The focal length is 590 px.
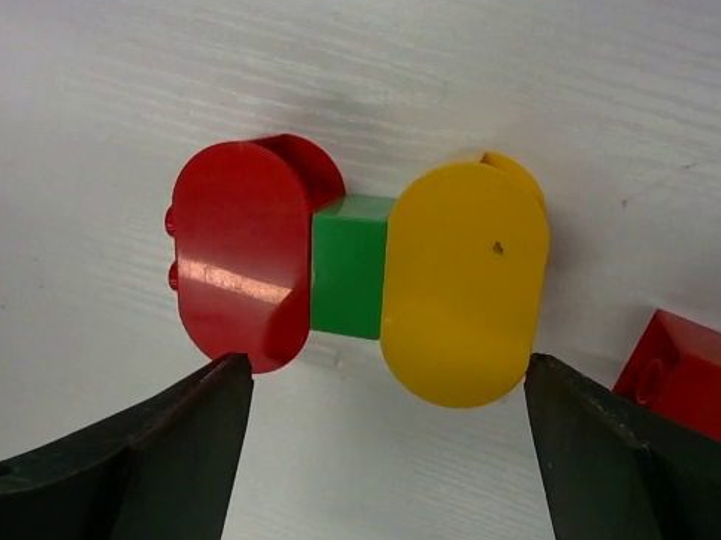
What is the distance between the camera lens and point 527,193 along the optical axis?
13.0 centimetres

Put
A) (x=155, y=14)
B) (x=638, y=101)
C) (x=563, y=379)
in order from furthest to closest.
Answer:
(x=155, y=14)
(x=638, y=101)
(x=563, y=379)

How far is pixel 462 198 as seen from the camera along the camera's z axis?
5.28 inches

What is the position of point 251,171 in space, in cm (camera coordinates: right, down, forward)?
(-2.6, -2.4, 14.5)

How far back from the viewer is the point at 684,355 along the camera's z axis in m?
0.133

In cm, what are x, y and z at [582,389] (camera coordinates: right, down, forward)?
(4.3, 2.3, 11.1)

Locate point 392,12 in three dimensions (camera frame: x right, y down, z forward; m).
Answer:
(0.009, -0.068, 0.155)

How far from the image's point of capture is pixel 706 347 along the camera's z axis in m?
0.140

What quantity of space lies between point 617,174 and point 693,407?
6.2 centimetres

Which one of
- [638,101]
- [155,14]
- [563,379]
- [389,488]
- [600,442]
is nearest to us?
[600,442]

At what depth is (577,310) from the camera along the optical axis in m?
0.165

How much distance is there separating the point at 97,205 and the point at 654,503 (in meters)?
0.182

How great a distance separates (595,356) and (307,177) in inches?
3.83

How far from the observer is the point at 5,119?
195 mm

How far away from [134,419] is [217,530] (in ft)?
0.129

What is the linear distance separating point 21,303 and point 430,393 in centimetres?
15.8

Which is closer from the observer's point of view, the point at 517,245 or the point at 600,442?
the point at 600,442

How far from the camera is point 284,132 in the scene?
172mm

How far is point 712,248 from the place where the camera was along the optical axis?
0.151 m

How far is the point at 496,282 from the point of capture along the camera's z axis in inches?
5.39

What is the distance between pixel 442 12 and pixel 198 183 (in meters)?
0.077

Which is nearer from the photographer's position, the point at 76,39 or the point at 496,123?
the point at 496,123

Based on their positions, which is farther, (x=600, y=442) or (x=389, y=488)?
(x=389, y=488)
